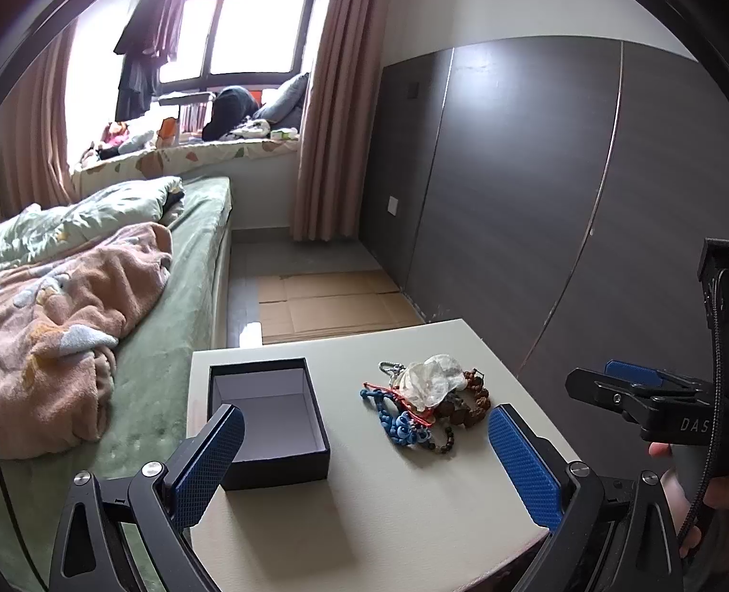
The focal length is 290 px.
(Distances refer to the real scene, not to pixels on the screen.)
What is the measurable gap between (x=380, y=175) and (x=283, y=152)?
57.1 cm

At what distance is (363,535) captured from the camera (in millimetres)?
192

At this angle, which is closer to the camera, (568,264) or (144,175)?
(568,264)

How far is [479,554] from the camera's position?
6.88 inches

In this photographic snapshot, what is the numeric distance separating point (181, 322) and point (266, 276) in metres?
1.041

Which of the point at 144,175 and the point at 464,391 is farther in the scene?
the point at 144,175

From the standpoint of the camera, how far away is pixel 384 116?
1441mm

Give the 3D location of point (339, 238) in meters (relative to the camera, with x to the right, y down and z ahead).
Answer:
(-0.164, -0.374, 1.896)

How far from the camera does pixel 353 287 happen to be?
1418mm

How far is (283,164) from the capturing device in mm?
1550

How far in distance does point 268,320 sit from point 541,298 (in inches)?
38.19

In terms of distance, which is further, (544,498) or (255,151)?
(255,151)

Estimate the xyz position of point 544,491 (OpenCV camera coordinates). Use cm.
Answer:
(5.1, 5.4, 5.7)

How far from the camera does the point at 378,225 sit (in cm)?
163.0

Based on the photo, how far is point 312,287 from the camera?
1371 millimetres

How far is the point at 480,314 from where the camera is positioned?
0.926 m

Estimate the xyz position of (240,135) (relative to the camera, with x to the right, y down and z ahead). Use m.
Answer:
(-0.740, -0.988, 1.479)

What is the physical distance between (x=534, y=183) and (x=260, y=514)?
34.94 inches

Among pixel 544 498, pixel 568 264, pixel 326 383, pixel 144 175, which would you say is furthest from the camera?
pixel 144 175

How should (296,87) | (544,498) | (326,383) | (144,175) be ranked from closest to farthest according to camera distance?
1. (544,498)
2. (326,383)
3. (144,175)
4. (296,87)

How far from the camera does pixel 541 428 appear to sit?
30.3cm

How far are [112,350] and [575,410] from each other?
3.196 feet

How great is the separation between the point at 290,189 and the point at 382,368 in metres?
1.539
